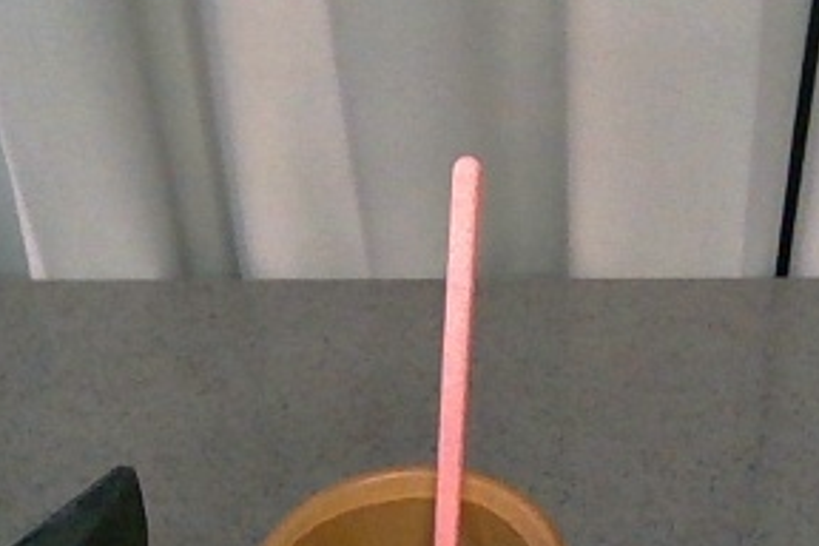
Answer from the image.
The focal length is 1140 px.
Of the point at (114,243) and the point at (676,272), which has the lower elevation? the point at (676,272)
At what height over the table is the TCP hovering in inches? 10.8 inches
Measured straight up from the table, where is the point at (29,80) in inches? 5.2 inches
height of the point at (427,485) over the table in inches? 5.2 inches
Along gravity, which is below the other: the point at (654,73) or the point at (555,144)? the point at (555,144)
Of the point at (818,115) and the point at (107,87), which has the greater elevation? the point at (107,87)
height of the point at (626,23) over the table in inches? 6.2 inches
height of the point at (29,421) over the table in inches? 0.0 inches
